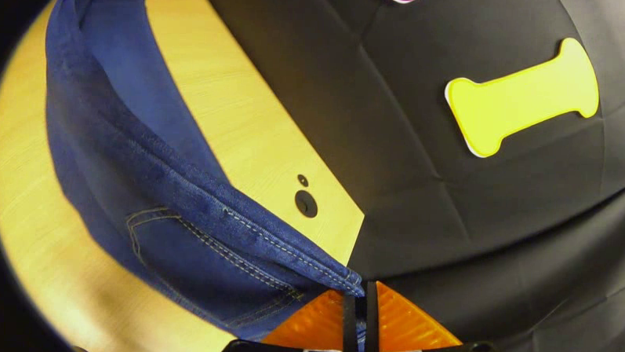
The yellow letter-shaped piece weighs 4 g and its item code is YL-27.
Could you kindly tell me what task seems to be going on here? Handling a denim garment
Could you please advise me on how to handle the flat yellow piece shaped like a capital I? Please lift it gently by its edges so that it doesn't bend.
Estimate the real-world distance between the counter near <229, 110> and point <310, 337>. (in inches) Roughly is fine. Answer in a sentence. In the real scene, the counter near <229, 110> and point <310, 337> are separated by 16 inches, point to point.
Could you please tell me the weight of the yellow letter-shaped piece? The yellow letter-shaped piece weighs 4 g.
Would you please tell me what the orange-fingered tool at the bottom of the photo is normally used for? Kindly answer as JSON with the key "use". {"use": "grasping and holding objects"}
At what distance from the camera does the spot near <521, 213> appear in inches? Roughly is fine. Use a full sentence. The distance between the camera and the spot near <521, 213> comes out to 14 inches.
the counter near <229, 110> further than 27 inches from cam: nope
